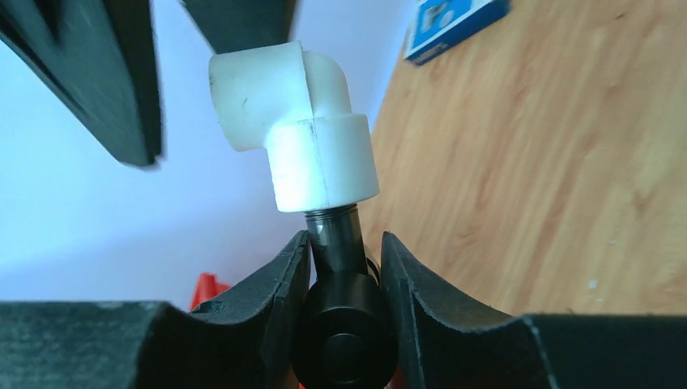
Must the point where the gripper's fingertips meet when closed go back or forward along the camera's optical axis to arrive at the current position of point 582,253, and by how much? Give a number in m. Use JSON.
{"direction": "forward", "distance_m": 0.153}

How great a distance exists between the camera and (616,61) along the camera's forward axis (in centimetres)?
32.0

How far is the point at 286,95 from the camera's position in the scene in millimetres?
107

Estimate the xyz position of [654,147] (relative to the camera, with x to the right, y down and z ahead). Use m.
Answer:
(0.243, -0.040, 0.277)

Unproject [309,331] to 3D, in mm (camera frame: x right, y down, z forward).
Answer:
(-11, 35, 93)

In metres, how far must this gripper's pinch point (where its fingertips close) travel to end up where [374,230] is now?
0.464

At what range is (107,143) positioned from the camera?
0.328ft

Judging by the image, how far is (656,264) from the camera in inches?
10.07

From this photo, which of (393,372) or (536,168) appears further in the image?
(536,168)

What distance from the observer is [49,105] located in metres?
0.535

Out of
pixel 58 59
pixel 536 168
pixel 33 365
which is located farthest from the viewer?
pixel 536 168

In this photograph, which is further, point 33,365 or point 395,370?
point 395,370

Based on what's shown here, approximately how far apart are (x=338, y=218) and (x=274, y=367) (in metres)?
0.054

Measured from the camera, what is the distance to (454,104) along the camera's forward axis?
1.666 feet

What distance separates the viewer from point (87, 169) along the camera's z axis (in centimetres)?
57.2

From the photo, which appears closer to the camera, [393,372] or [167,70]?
[393,372]

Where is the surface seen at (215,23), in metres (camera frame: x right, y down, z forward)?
(-0.064, -0.083, 0.166)

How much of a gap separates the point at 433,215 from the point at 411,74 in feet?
0.966

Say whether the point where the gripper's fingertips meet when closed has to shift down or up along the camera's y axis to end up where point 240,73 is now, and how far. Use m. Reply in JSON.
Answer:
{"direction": "up", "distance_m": 0.056}

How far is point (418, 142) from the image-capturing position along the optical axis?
56.4 cm

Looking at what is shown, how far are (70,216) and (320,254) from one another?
646 mm

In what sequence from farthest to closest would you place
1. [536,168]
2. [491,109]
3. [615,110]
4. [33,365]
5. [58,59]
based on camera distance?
[491,109], [536,168], [615,110], [58,59], [33,365]

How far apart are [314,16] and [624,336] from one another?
0.717 metres

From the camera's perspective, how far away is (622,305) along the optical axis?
0.877ft

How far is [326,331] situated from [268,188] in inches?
24.50

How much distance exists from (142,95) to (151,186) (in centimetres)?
59.9

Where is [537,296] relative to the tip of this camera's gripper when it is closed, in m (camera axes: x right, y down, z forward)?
(0.178, 0.075, 0.178)
